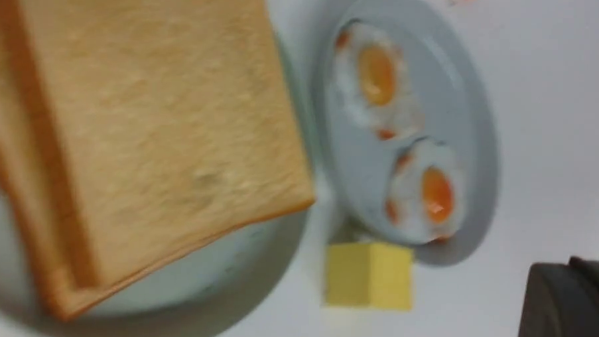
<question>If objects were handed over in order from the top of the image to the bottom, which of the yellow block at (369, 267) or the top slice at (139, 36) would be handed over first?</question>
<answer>the top slice</answer>
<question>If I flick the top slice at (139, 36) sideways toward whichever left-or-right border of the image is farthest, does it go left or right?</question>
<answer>right</answer>
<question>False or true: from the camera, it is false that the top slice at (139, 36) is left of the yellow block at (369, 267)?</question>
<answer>false</answer>
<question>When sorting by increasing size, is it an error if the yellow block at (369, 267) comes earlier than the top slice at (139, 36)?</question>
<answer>no</answer>
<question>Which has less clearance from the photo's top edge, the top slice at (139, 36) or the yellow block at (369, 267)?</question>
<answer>the top slice</answer>
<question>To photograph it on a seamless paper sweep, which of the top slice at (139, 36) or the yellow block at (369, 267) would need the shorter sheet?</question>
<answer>the yellow block</answer>
